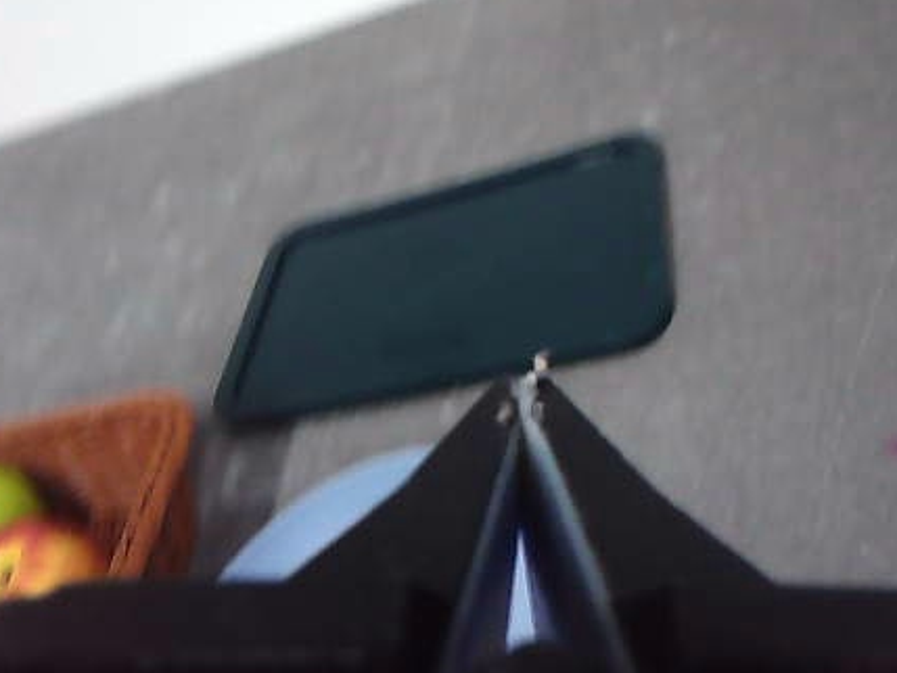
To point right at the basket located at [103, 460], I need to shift 21.8 centimeters to the left and 22.5 centimeters down.
